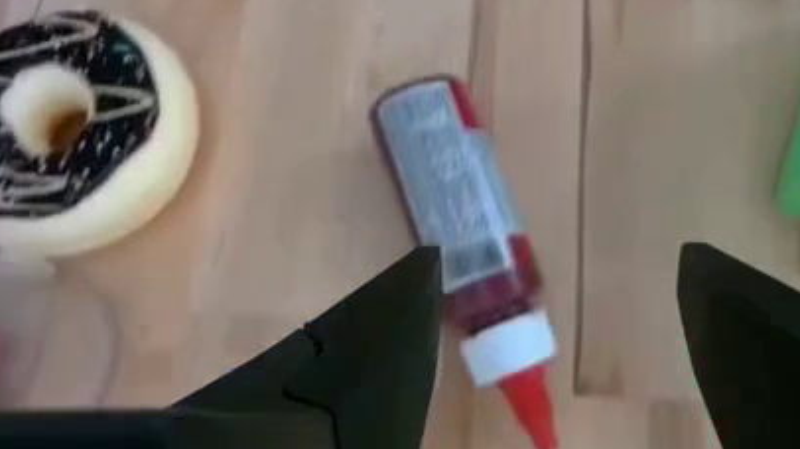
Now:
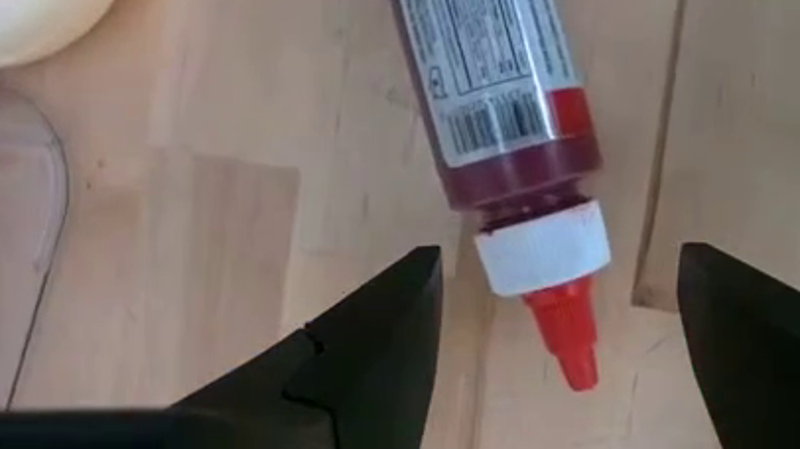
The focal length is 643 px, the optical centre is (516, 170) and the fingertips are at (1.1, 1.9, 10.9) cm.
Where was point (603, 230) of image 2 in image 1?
[549, 329]
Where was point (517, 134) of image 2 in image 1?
[487, 265]
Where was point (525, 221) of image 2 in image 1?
[496, 324]
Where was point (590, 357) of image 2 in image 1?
[550, 426]
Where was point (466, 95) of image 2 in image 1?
[453, 243]
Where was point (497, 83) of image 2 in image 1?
[473, 234]
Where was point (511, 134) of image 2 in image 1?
[484, 265]
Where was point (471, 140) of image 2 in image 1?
[458, 272]
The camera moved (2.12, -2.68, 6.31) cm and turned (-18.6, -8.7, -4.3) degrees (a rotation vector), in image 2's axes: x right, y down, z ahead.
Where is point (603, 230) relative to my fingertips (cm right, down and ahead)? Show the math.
Match in image 1: (549, 329)
Lens distortion: small
With the camera's turn undone = (549, 329) rotated by (18.6, 8.7, 4.3) degrees = (643, 123)
Disparity in y = 123 − 230 = -107 px
Pixels from centre = 123 − 170 = -47 px
Depth = (focal length × move down − pixels from centre × move ahead) ÷ disparity = (643 × (-2.68) − (-47) × 6.31) ÷ (-107) = (-1723.24 − (-296.57)) ÷ (-107) = -1426.67 ÷ (-107) = 13.3 cm
Right of the camera = (x − centre x) × depth ÷ focal length = (603 − 516) × 13.3 ÷ 643 = 1.8 cm
Down from the camera = (y − centre y) × depth ÷ focal length = (230 − 170) × 13.3 ÷ 643 = 1.2 cm
Offset = (right, down, depth) − fingertips = (1.8, 1.2, 13.3) − (1.1, 1.9, 10.9) = (0.7, -0.7, 2.4) cm
Is that point where the fingertips would close? no
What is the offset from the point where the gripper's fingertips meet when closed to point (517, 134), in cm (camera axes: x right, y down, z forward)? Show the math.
Match in image 1: (487, 265)
Lens distortion: small
With the camera's turn undone = (487, 265) rotated by (18.6, 8.7, 4.3) degrees = (587, 55)
Disparity in y = 55 − 134 = -79 px
Pixels from centre = 55 − 170 = -115 px
Depth = (focal length × move down − pixels from centre × move ahead) ÷ disparity = (643 × (-2.68) − (-115) × 6.31) ÷ (-79) = (-1723.24 − (-725.65)) ÷ (-79) = -997.59 ÷ (-79) = 12.6 cm
Right of the camera = (x − centre x) × depth ÷ focal length = (517 − 516) × 12.6 ÷ 643 = 0.0 cm
Down from the camera = (y − centre y) × depth ÷ focal length = (134 − 170) × 12.6 ÷ 643 = -0.7 cm
Offset = (right, down, depth) − fingertips = (0.0, -0.7, 12.6) − (1.1, 1.9, 10.9) = (-1.1, -2.6, 1.7) cm
Is that point where the fingertips would close? no
